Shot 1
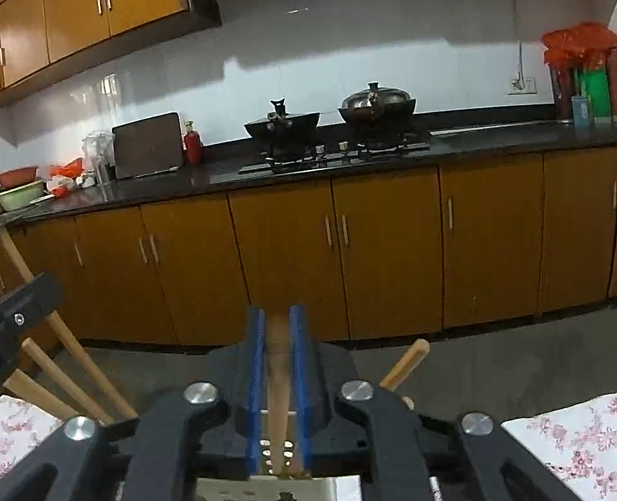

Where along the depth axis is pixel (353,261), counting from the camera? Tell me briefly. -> It's 1.41 m away.
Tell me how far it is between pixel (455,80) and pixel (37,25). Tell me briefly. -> roughly 2.10 m
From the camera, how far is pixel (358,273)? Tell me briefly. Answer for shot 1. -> The depth is 1.43 m.
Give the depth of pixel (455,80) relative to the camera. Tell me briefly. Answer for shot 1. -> It's 1.63 m away.
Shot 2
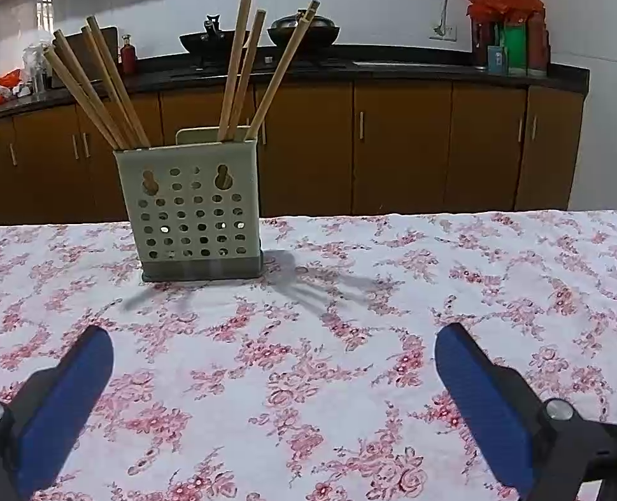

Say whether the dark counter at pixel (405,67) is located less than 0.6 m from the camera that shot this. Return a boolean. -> false
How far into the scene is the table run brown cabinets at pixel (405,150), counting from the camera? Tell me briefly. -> Its depth is about 1.51 m.
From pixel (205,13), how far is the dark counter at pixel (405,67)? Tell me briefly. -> 1.04 m or so.
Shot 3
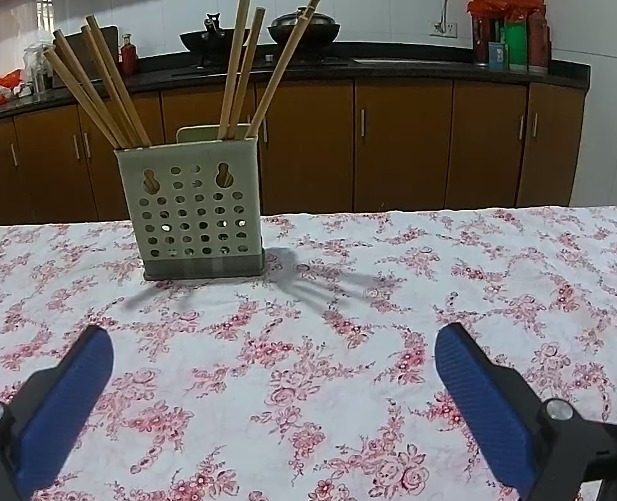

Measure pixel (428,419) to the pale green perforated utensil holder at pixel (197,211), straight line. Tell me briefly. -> Just about 0.26 m.
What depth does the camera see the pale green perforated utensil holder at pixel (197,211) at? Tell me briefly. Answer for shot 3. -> Looks like 0.35 m.
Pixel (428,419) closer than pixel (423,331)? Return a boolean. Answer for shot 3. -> true
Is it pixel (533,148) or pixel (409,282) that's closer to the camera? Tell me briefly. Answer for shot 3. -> It's pixel (409,282).
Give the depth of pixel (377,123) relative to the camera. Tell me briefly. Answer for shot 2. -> It's roughly 1.45 m from the lens.
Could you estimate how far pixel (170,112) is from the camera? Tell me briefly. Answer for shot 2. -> The camera is 1.37 m from pixel (170,112).
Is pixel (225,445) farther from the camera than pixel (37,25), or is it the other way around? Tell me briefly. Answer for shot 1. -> I'd go with pixel (37,25).
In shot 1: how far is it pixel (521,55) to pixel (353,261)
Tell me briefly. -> Best guess: 1.32 m.
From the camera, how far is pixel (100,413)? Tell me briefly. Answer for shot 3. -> Around 0.23 m.
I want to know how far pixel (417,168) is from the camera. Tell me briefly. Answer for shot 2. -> Roughly 1.55 m.
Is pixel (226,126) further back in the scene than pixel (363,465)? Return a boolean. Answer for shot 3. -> true
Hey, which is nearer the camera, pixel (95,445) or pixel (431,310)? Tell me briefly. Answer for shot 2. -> Pixel (95,445) is nearer.
